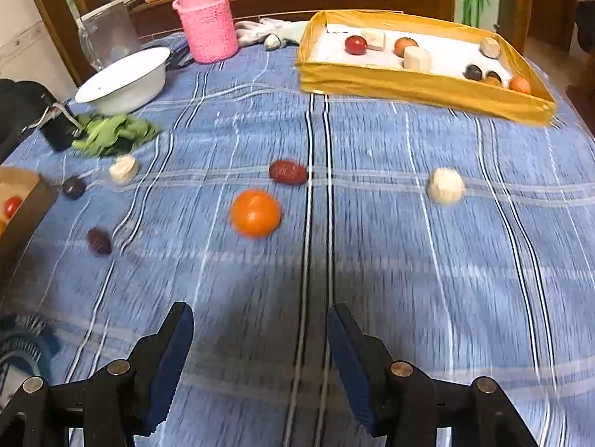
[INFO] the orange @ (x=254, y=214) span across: 0.03 meters
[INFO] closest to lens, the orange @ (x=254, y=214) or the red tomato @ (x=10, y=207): the orange
